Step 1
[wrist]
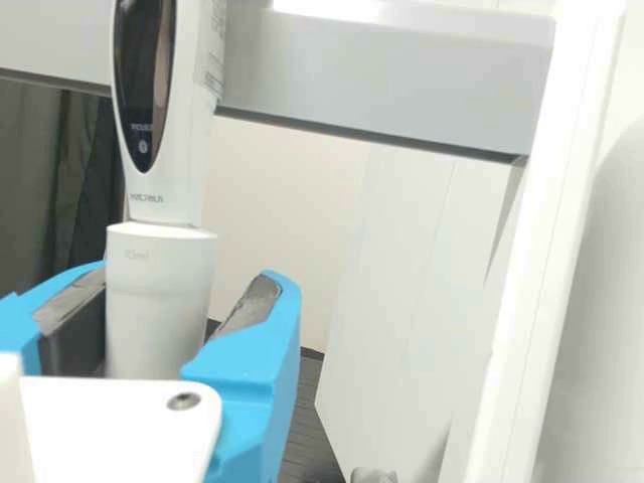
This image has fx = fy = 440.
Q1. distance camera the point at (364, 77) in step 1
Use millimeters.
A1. 162

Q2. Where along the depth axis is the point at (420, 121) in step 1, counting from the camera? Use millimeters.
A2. 160

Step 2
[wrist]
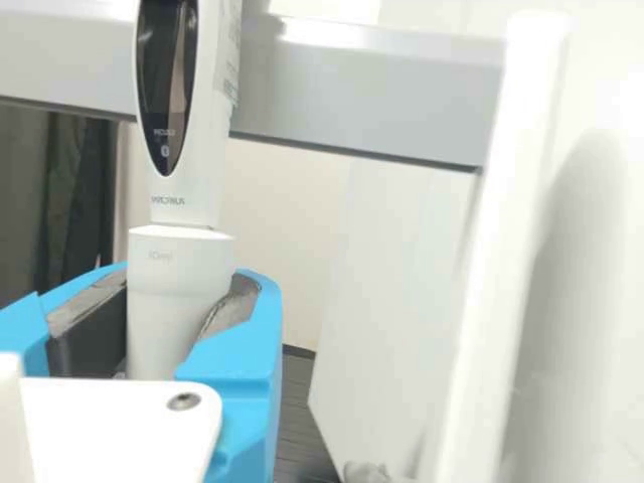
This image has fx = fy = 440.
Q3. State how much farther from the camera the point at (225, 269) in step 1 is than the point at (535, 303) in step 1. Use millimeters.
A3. 943

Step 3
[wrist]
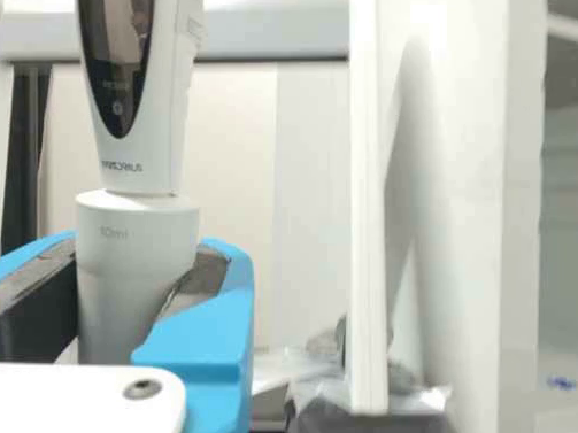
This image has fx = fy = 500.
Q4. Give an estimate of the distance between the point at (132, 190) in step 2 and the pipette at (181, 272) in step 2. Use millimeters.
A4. 1130

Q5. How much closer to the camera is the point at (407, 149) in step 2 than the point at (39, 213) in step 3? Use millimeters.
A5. 1058

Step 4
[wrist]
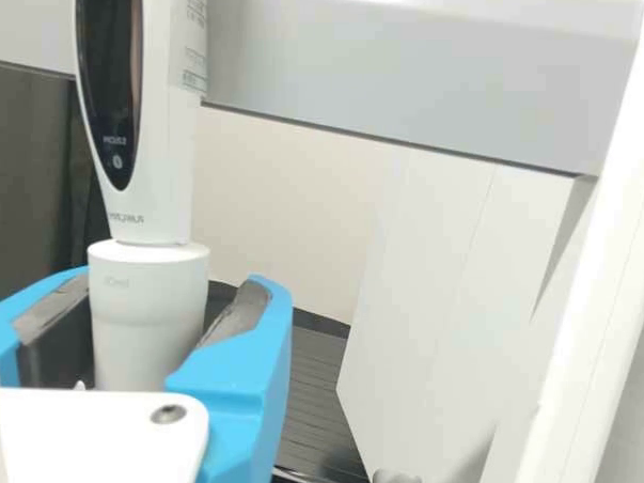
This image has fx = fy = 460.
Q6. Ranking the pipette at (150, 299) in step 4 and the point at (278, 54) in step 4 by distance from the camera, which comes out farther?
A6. point at (278, 54) in step 4

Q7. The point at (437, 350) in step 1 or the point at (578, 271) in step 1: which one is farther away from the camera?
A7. point at (437, 350) in step 1

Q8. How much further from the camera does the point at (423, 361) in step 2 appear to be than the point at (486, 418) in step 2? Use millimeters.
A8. 123

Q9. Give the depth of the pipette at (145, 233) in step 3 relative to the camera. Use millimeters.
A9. 107

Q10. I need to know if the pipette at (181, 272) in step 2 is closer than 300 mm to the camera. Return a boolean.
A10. true

